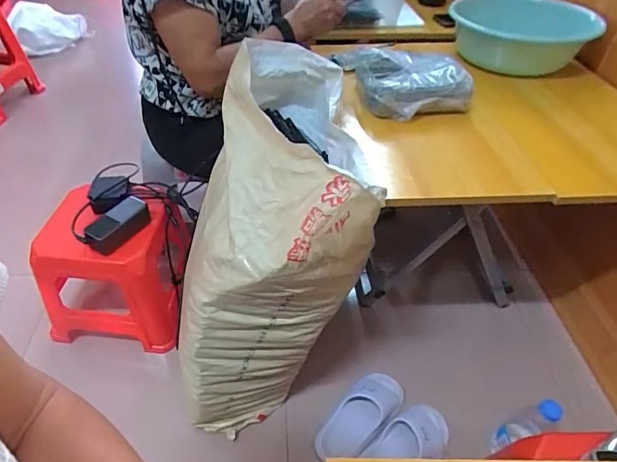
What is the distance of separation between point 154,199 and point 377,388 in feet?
2.041

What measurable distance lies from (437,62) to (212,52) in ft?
1.572

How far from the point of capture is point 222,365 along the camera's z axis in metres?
0.737

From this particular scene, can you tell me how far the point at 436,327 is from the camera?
44.05 inches

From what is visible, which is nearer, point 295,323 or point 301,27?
point 295,323

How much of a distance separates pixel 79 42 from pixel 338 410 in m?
1.824

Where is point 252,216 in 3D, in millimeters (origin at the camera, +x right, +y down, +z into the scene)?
(-77, -20, 576)

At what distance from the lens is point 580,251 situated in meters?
0.993

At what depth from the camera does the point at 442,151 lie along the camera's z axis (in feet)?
2.920

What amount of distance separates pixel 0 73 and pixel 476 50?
1.642 metres

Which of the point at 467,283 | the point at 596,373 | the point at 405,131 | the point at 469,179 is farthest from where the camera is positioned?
the point at 467,283

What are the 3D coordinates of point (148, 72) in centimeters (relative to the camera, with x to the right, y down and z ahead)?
(-31.9, -31.5, 83.0)

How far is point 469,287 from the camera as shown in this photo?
124.2cm

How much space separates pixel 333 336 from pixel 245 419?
0.345 meters

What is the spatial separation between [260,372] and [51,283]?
1.542ft

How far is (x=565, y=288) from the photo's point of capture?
1073 millimetres

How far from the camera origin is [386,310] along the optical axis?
114.2 centimetres

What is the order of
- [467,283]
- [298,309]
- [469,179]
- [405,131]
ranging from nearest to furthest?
[298,309] < [405,131] < [469,179] < [467,283]

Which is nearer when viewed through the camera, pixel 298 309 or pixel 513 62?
pixel 298 309

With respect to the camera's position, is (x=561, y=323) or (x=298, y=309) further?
(x=561, y=323)

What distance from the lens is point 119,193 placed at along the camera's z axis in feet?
2.900

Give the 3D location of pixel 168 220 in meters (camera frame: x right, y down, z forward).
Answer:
(-0.313, -0.024, 0.940)

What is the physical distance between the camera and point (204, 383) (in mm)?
763
